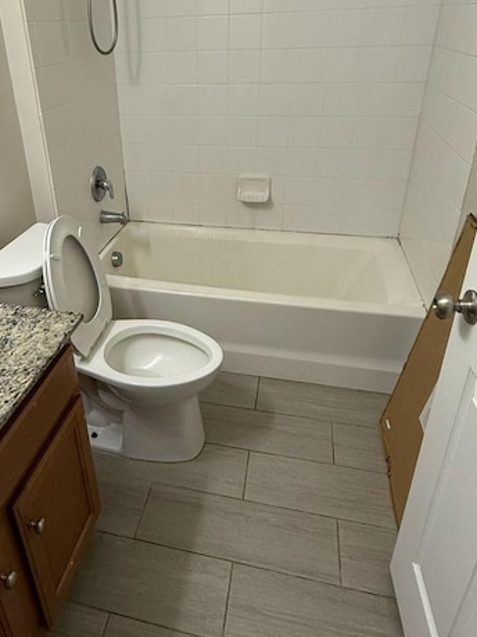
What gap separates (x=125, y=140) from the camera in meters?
2.29

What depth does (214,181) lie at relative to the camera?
2.36 metres

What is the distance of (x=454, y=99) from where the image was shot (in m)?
1.69

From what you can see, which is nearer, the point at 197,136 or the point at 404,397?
the point at 404,397

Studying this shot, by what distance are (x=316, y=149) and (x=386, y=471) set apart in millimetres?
1369

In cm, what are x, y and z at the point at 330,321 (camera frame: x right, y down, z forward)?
(34, -1, 194)

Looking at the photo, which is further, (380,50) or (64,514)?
(380,50)

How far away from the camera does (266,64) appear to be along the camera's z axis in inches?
80.3

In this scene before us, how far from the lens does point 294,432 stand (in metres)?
1.88

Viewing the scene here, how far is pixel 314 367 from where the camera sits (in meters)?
2.05

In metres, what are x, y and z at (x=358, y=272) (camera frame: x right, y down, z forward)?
(0.55, -0.24, 2.35)

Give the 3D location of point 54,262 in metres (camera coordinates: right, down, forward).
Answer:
(-0.54, -0.17, 1.34)

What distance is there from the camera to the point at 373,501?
168 cm

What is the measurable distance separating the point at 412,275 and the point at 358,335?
389 mm

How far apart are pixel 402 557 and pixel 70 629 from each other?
0.86m

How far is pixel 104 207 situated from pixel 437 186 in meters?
1.42

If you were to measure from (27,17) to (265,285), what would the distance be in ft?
5.15

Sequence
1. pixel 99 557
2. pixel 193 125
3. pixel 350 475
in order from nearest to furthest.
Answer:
pixel 99 557 < pixel 350 475 < pixel 193 125

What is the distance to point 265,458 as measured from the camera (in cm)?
178

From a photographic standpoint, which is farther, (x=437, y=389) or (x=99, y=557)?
(x=99, y=557)

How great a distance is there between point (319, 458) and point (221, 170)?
4.51ft

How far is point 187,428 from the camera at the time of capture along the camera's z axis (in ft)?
5.56

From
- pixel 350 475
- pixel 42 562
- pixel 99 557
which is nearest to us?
pixel 42 562
